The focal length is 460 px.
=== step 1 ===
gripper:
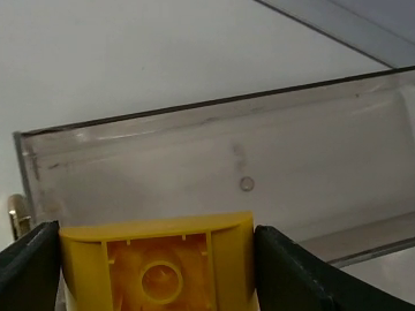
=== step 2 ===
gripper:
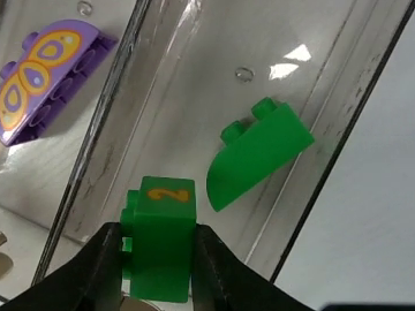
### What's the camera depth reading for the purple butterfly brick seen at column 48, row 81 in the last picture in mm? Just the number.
179

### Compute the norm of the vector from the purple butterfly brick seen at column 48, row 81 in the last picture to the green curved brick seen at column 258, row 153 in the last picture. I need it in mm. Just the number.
88

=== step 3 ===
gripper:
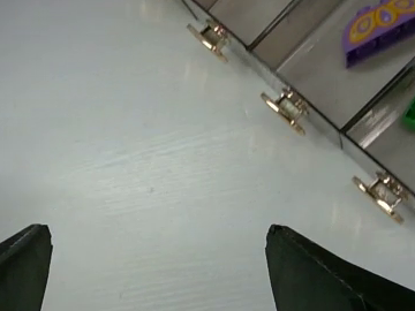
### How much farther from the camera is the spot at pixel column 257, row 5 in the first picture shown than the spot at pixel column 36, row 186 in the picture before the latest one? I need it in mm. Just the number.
50

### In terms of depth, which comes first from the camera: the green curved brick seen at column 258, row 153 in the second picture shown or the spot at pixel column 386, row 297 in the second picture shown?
green curved brick seen at column 258, row 153 in the second picture shown

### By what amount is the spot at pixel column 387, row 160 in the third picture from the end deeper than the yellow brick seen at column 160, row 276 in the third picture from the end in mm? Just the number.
162

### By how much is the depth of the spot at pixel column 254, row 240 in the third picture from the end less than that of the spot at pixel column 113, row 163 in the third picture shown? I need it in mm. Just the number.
242

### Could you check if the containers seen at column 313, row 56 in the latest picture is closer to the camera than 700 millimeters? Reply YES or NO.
YES

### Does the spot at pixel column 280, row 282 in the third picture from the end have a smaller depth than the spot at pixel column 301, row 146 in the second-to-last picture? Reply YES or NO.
YES

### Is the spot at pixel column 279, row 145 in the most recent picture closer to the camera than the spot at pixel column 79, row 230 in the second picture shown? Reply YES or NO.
NO

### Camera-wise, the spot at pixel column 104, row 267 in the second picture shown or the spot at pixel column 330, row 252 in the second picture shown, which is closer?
spot at pixel column 104, row 267 in the second picture shown

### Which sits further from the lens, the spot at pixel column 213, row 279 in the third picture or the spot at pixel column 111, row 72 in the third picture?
spot at pixel column 111, row 72 in the third picture

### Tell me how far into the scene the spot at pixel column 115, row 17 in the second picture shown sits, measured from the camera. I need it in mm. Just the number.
207

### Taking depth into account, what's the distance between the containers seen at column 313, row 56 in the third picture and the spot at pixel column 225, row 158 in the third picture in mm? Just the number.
99

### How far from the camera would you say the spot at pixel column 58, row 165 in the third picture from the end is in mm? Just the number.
223

